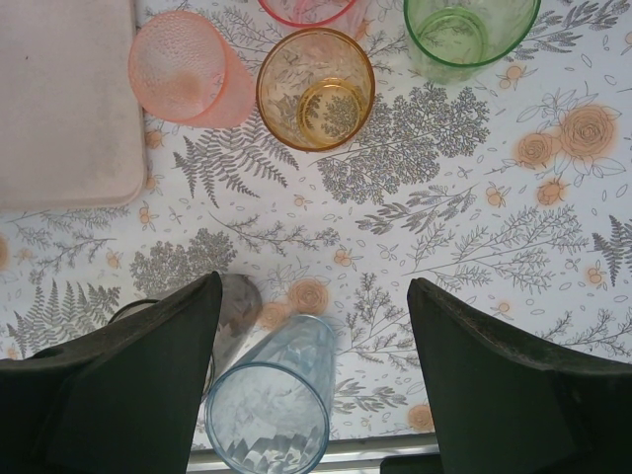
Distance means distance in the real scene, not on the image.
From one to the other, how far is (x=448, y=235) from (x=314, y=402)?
191 mm

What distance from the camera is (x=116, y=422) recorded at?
0.243 feet

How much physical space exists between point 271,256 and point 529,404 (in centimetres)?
32.5

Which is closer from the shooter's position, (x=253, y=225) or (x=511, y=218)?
(x=511, y=218)

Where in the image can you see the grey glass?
[235,312]

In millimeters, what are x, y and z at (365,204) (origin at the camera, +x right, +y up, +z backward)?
(44, 28, -359)

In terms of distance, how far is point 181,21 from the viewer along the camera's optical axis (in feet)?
0.901

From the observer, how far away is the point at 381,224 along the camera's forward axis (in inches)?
14.10

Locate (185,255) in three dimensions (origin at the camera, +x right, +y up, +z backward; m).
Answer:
(-0.135, -0.020, -0.395)

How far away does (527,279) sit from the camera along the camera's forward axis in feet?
1.123

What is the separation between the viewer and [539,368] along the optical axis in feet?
0.206

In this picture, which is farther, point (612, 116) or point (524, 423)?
point (612, 116)

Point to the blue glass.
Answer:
(271, 394)

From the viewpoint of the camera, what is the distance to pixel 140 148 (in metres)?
0.386

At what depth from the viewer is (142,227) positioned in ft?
1.311

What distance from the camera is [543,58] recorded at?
0.321 meters

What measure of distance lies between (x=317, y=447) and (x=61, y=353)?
20.7cm

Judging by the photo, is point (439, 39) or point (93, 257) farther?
point (93, 257)

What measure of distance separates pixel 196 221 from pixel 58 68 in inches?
8.31
